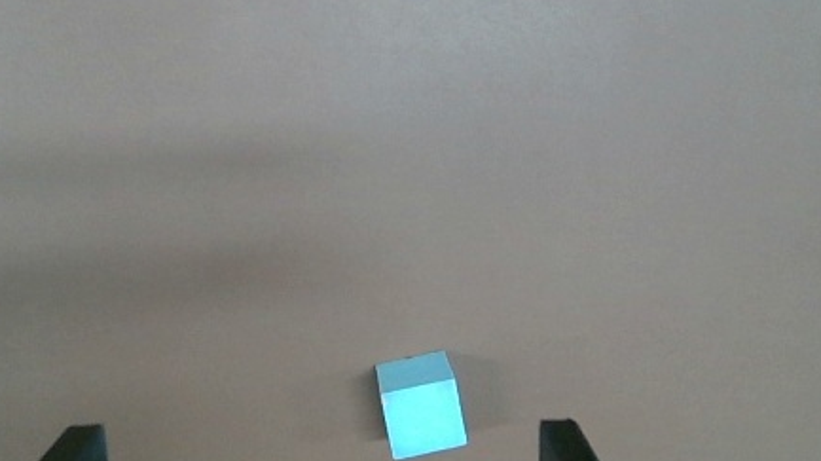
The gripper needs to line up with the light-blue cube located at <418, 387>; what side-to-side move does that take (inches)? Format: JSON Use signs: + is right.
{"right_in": 2.0}
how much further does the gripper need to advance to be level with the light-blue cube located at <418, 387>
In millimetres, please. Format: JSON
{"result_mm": 411}
